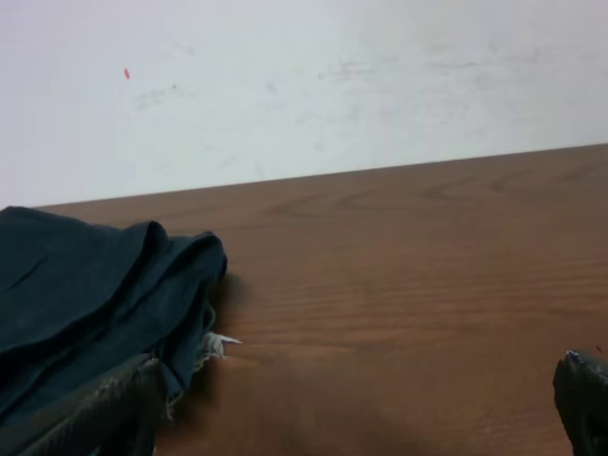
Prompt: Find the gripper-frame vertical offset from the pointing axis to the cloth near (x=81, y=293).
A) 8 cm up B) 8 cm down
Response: B

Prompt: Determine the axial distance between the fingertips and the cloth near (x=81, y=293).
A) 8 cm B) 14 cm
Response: B

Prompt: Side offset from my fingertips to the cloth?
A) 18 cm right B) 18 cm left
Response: B

